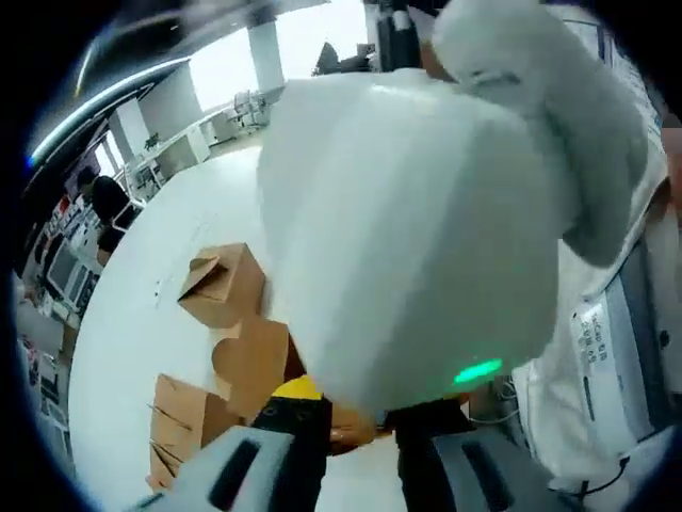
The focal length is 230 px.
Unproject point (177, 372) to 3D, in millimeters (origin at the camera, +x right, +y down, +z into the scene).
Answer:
(-293, 162, 254)

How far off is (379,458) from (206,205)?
0.703 m

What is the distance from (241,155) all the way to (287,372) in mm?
888

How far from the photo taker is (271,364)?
0.171 m

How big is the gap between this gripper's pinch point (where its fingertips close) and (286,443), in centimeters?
7.6

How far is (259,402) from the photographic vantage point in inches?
5.83

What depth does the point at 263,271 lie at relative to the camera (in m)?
0.359

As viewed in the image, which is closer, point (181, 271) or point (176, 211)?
point (181, 271)

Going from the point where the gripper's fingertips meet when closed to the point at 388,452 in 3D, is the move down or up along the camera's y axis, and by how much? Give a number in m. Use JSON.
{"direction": "down", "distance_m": 0.151}

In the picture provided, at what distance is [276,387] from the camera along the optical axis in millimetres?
162

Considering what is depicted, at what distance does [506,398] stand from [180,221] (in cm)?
88.3

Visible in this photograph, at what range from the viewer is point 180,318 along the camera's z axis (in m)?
0.314

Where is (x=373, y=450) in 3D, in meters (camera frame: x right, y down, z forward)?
(0.019, 0.200, 0.196)

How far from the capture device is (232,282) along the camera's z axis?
24.8 cm

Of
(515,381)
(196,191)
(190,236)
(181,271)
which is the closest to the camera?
(515,381)

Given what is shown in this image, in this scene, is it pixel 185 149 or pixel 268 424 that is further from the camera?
pixel 185 149

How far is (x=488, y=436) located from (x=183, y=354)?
1.333 ft

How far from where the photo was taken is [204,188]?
0.605m

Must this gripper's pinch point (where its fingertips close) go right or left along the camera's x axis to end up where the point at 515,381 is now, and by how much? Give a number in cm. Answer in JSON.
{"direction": "right", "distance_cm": 26.5}

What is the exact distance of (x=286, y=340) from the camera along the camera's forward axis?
0.189m

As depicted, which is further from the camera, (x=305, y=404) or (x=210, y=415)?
(x=210, y=415)

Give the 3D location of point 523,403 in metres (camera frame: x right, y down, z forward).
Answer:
(0.268, 0.209, 0.241)

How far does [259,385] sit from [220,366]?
0.040 m

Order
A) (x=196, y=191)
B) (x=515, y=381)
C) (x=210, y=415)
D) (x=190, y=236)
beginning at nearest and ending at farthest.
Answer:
(x=210, y=415) → (x=515, y=381) → (x=190, y=236) → (x=196, y=191)

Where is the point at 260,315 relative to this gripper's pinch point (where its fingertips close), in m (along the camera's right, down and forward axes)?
(-0.141, 0.011, 0.187)

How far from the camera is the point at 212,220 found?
473 mm

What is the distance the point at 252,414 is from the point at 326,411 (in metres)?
0.102
